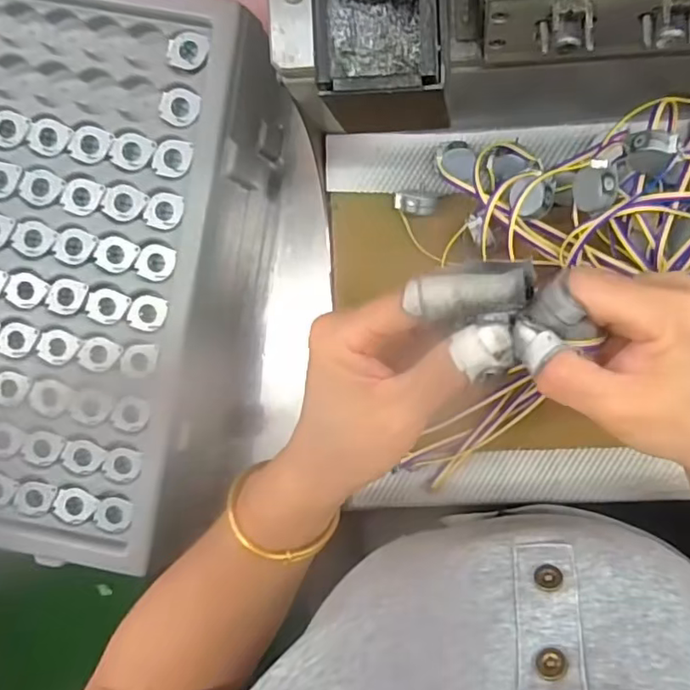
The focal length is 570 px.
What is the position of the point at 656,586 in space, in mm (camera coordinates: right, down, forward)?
(128, 99, 217)

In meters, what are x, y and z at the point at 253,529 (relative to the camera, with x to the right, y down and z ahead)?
(-0.039, 0.086, 0.277)

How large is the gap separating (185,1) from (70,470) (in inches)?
13.03

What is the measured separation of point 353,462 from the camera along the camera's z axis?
240 mm

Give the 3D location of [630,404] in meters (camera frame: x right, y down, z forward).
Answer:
(0.113, 0.023, 0.208)

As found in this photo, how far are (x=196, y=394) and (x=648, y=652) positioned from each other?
1.073 ft

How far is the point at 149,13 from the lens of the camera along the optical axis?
0.412m

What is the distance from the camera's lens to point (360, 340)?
22.7 centimetres

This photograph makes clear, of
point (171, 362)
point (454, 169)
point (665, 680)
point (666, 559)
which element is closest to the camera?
point (665, 680)

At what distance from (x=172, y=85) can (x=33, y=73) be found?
107mm

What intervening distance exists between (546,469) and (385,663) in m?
0.224

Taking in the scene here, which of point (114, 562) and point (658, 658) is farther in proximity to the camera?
point (114, 562)

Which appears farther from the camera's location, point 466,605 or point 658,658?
point 466,605

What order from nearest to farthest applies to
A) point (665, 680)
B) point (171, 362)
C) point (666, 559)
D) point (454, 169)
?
point (665, 680)
point (666, 559)
point (454, 169)
point (171, 362)

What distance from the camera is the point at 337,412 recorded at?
23.6cm

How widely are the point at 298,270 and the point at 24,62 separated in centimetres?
25.6

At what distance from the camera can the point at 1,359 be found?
0.452m

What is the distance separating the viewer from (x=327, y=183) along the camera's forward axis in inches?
15.84

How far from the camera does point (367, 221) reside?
40.7 cm

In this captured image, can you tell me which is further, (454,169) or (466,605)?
(454,169)

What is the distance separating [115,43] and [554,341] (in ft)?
1.278

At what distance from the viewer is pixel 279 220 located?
52.0 centimetres

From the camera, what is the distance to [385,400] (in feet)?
0.750
